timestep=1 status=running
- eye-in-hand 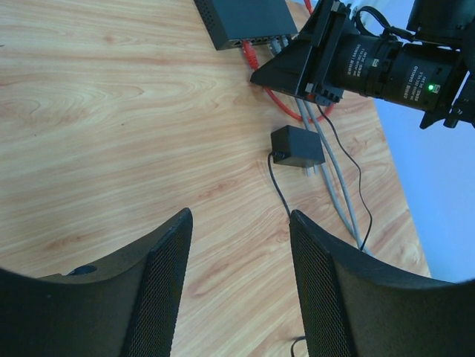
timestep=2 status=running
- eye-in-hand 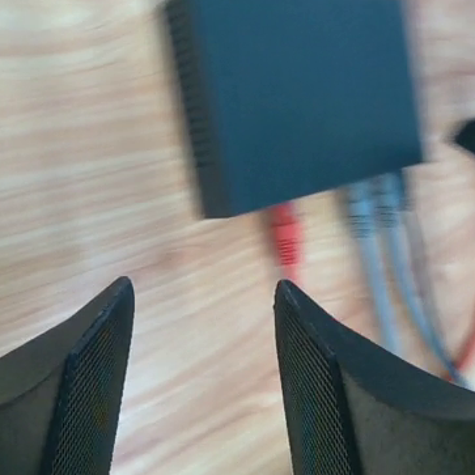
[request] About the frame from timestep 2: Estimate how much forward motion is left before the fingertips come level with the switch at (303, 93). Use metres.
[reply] 0.130 meters
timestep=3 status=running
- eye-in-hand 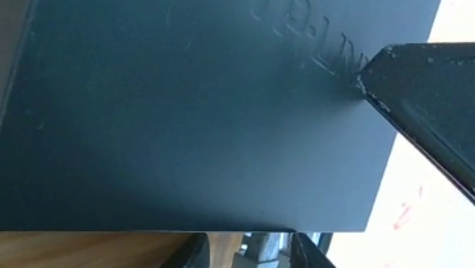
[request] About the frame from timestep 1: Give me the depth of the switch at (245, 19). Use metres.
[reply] 0.361 meters
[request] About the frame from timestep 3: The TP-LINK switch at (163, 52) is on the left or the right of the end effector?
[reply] left
